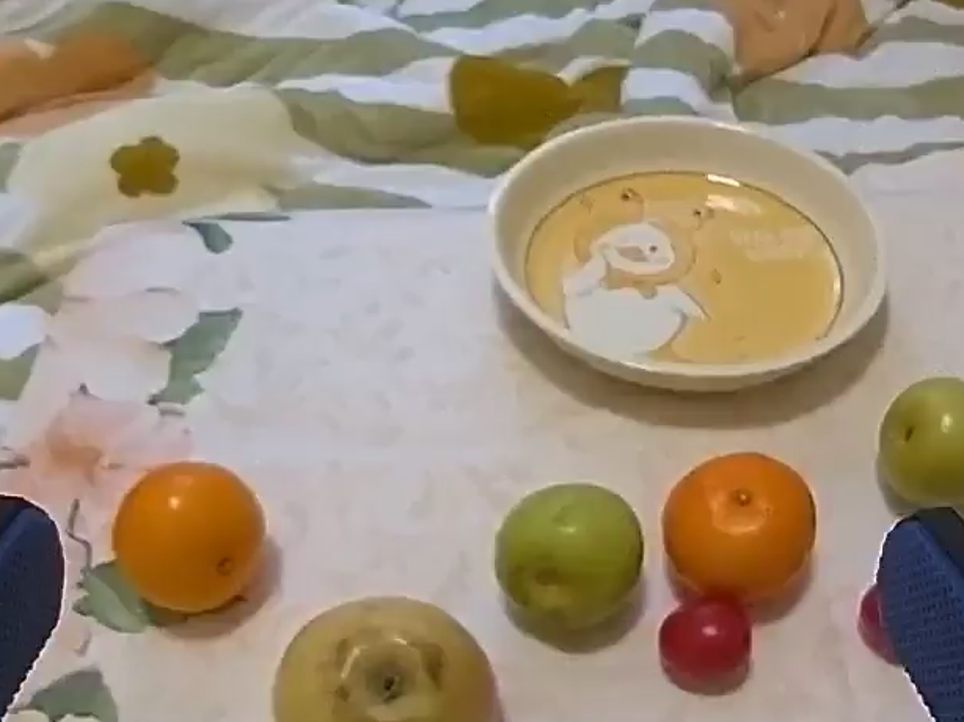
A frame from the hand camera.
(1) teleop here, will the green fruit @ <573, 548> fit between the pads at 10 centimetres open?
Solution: yes
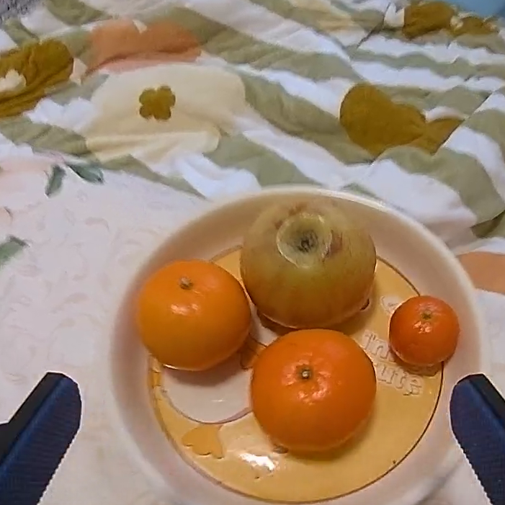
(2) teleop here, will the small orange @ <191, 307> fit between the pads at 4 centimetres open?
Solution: no
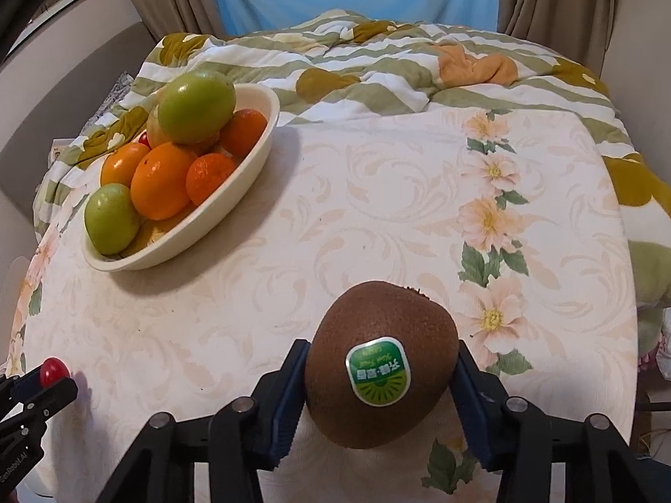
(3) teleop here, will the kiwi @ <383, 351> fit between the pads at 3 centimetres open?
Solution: no
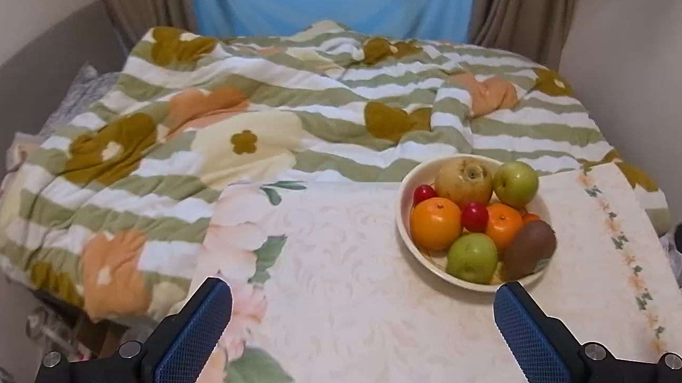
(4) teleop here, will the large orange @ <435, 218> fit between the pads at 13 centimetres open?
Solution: yes
